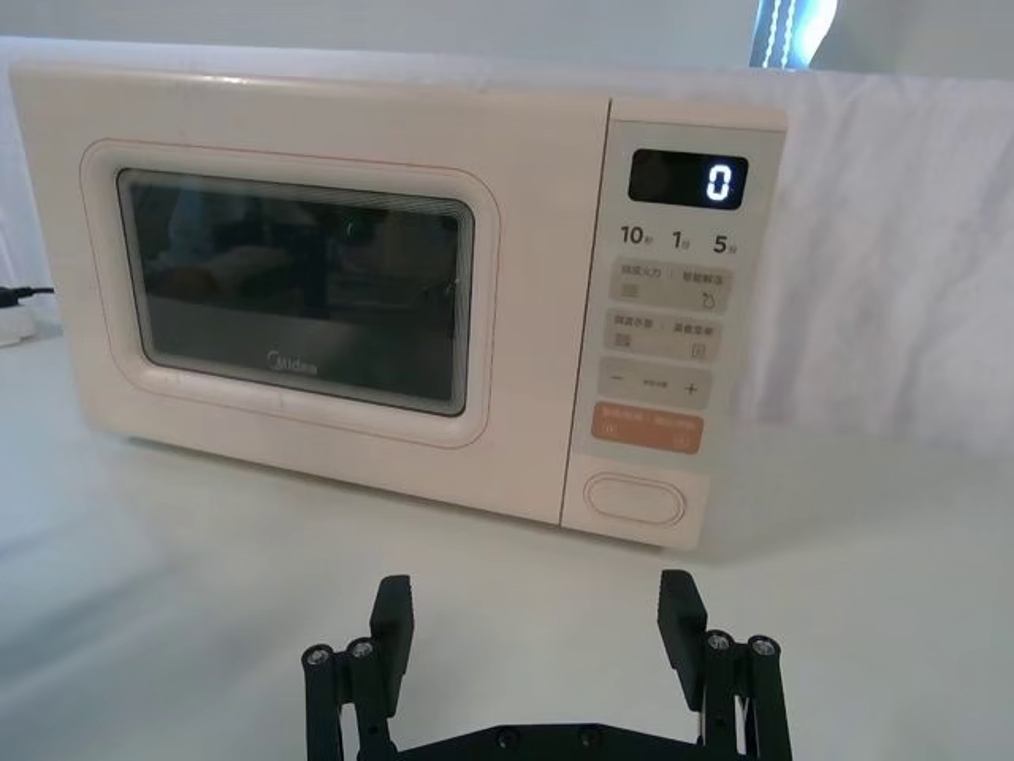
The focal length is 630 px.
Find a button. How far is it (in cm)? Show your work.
Location: (625, 498)
Opposite edges: (585, 491), (685, 508)
Size in pixels = √((685 - 585)² + (508 - 491)²) = 101 px
Real size ≈ 5.7 cm
Distance from the camera = focal length × real size / size in pixels = 630 × 5.7 / 101 = 35.6 cm
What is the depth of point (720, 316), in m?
0.311
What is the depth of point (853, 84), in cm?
53.4
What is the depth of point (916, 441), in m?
0.626
